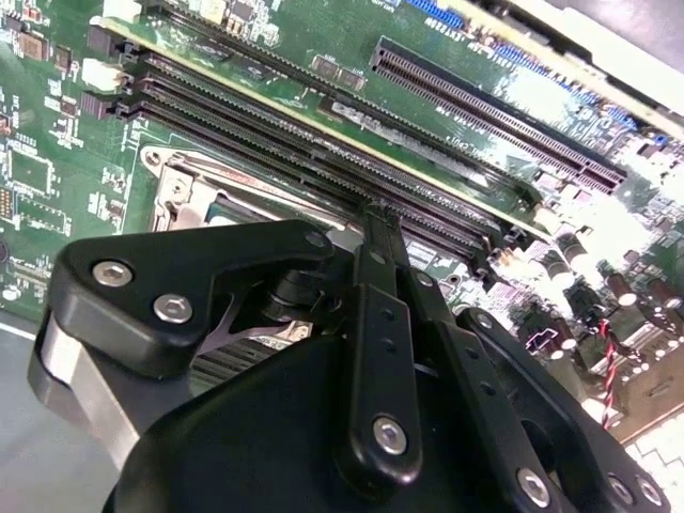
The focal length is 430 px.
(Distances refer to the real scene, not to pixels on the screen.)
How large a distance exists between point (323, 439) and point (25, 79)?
159 mm

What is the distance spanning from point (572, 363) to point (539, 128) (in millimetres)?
108

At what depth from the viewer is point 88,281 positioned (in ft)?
0.23

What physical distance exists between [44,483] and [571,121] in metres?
0.24

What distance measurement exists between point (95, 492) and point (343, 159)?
17.0 centimetres

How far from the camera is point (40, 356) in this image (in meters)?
0.08

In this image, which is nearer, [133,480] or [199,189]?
[133,480]

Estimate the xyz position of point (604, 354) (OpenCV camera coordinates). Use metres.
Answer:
(0.108, 0.041, 0.171)

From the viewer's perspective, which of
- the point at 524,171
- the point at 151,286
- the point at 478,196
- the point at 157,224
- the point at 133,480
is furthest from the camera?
the point at 157,224

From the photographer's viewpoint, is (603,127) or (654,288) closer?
(603,127)

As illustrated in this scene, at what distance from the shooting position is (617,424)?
6.75 inches

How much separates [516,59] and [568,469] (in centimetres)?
11.1

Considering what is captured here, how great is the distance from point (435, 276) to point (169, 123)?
4.55 inches

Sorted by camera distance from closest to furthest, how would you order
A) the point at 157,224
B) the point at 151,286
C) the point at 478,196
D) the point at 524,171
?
the point at 151,286 → the point at 478,196 → the point at 524,171 → the point at 157,224

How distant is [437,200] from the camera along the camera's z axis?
6.08 inches

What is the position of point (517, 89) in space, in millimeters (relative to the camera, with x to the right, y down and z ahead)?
(55, -51, 131)

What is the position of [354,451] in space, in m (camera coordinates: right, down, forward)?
(0.002, 0.029, 0.061)

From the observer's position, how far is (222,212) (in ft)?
0.53

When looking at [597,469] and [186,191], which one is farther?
[186,191]

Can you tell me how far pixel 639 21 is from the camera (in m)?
0.06

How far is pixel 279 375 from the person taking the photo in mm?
75

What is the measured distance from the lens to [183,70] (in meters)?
0.13

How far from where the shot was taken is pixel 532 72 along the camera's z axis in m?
0.13
